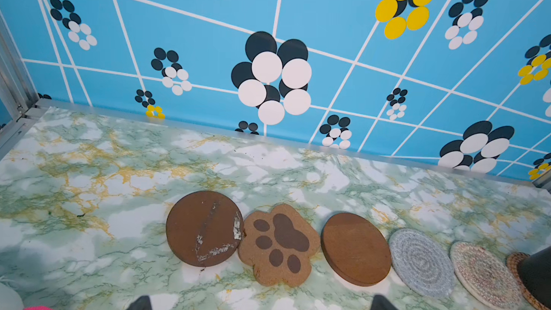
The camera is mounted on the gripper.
Carrying the rattan coaster near [486, 278] to the scratched brown disc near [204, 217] means a horizontal move to the left in the frame.
direction to move the paw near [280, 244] to reach the rattan coaster near [486, 278], left or right: right
In this shot, the vertical image direction of the rattan coaster near [486, 278] with respect to the scratched brown disc is down.
